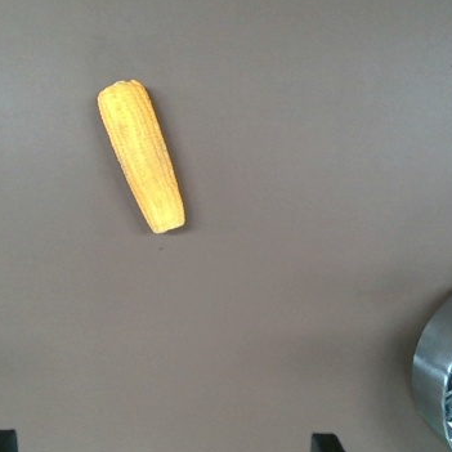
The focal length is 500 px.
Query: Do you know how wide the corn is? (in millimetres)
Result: 48mm
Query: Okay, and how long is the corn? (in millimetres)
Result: 153mm
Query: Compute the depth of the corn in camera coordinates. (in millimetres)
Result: 479mm
